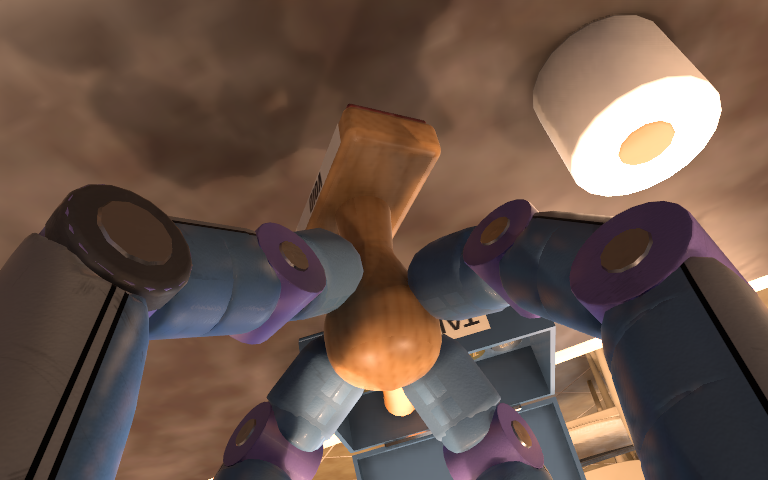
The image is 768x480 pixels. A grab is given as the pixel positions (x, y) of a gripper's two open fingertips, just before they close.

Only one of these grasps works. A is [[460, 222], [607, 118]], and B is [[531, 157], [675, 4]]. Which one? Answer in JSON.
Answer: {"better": "B", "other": "finger_hits_object"}

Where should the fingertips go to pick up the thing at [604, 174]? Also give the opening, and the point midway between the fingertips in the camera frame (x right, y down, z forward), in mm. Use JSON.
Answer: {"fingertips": [[530, 155], [704, 30]], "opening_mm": 82, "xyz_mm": [95, -60, 249]}

